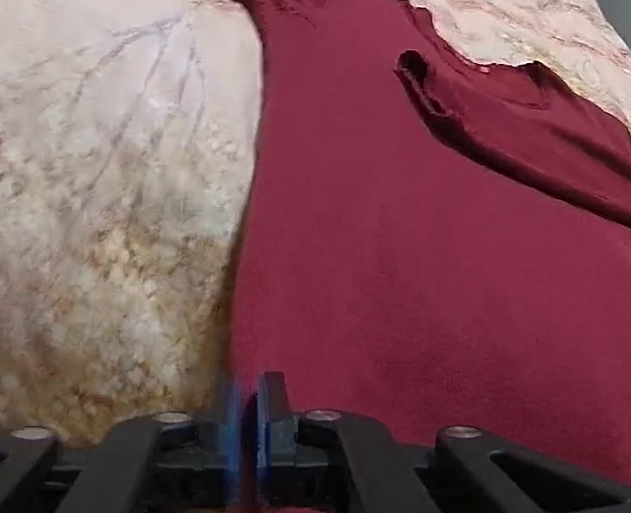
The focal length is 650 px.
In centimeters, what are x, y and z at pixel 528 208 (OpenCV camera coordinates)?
(12.0, -2.6, 34.8)

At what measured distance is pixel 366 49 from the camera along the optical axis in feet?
1.370

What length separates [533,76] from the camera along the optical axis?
1.999 ft

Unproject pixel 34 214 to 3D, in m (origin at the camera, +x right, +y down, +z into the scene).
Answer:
(-0.106, -0.016, 0.227)

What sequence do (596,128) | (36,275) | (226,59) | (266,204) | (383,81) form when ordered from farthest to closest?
(596,128) > (383,81) > (226,59) > (266,204) > (36,275)

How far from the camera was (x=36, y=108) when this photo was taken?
0.803 ft

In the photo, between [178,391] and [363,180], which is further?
[363,180]

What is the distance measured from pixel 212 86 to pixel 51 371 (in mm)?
158

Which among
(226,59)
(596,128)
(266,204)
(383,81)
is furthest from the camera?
(596,128)

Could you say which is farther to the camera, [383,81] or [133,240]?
[383,81]

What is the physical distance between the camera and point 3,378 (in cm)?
21.6

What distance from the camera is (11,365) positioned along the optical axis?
0.215 m

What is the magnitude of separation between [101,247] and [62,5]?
142 mm

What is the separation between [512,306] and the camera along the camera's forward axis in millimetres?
272

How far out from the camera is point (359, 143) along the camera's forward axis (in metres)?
0.314

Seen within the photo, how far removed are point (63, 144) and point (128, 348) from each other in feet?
0.289

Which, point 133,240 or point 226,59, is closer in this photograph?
point 133,240

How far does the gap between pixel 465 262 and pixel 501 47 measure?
0.516m

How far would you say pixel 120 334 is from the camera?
0.224 metres

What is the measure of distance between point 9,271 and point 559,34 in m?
1.058

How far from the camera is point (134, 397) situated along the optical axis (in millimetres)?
223

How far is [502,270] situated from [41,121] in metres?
0.211

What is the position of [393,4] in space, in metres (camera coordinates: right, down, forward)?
(0.076, -0.233, 0.567)
